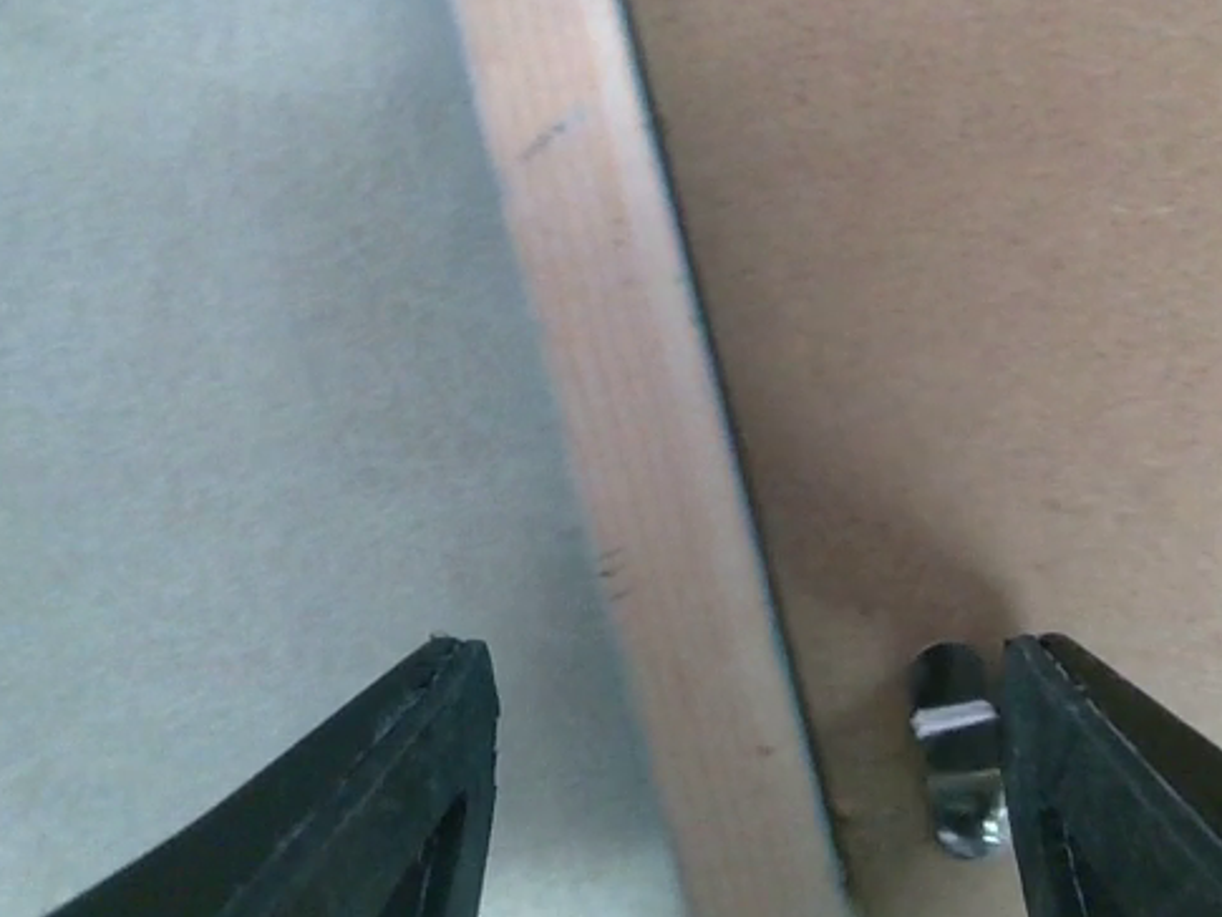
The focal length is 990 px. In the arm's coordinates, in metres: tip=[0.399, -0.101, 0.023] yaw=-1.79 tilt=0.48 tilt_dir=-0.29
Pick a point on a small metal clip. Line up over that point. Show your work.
Small metal clip: at (956, 721)
Spot straight below the gripper: (745, 694)
Error right in the image ≈ 0.021 m
Error up in the image ≈ -0.003 m
Image right, in the arm's axes = (cos(yaw), sin(yaw)) = (cos(-1.79), sin(-1.79)) = (-0.217, -0.976)
Image up, in the arm's axes = (-sin(yaw), cos(yaw)) = (0.976, -0.217)
Move = error right · image right + error up · image up = 0.021 · (-0.217, -0.976) + (-0.003) · (0.976, -0.217) = (-0.007, -0.020) m
New position = tip + move = (0.399, -0.101) + (-0.007, -0.020) = (0.392, -0.121) m
Distance to move = √((-0.007)² + (-0.020)²) = 0.021 m
Lined up already (within 0.02 m)? 0.021 ≥ 0.02, so no
